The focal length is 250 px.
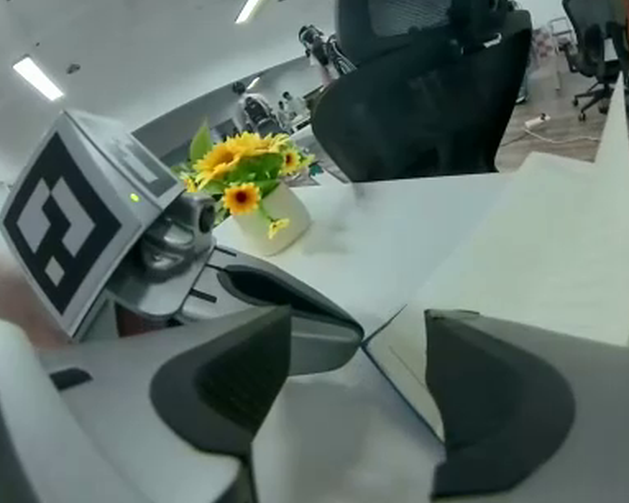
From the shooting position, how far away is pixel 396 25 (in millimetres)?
212

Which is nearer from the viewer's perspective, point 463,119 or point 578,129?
point 463,119

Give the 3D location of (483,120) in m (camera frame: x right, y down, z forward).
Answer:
(0.355, -0.261, 0.392)

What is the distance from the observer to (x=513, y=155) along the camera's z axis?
4.520ft

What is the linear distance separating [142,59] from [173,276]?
16.332ft

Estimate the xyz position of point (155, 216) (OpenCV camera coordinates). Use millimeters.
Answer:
(-67, -12, 98)

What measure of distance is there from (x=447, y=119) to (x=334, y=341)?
1.347 feet

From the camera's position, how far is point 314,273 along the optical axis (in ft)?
0.927

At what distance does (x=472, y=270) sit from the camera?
0.552 ft

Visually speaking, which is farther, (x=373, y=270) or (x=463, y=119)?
(x=463, y=119)

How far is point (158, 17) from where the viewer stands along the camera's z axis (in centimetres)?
260.7

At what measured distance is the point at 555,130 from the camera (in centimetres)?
119.6

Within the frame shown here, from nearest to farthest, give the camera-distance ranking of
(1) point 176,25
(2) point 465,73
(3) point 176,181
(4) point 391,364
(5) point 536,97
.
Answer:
(3) point 176,181
(4) point 391,364
(2) point 465,73
(5) point 536,97
(1) point 176,25

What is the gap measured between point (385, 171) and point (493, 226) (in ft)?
0.792

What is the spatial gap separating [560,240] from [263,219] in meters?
0.312

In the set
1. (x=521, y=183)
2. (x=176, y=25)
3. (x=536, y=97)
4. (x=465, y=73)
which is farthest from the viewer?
(x=176, y=25)

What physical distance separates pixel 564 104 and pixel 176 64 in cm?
549.8

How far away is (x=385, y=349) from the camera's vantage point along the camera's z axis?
17.1 centimetres

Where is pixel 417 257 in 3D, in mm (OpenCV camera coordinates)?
(92, 8, 214)

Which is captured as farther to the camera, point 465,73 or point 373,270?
point 465,73

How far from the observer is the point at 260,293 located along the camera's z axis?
16.6 cm

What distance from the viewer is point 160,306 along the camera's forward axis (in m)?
0.102

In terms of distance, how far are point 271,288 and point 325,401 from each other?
3.39 inches
